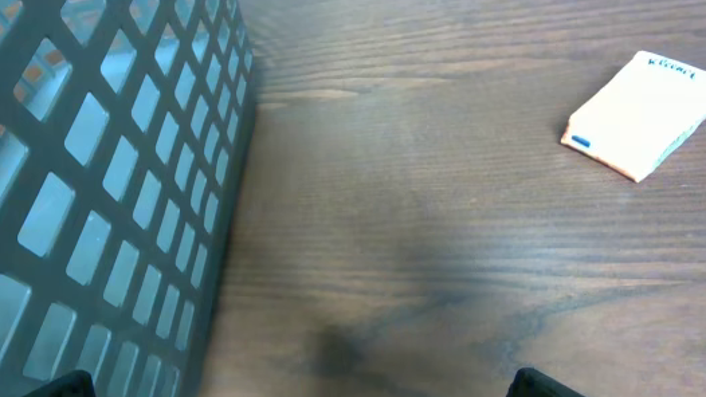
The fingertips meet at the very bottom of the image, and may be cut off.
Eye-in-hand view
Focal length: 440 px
lateral gap from the fingertips to the basket at [61, 110] (cm; positive means right) = -7.5
fingertip approach offset of the basket at [61, 110] (cm) = 7.0
Wrist image vertical direction from the gripper's centerline for the basket at [61, 110] = up
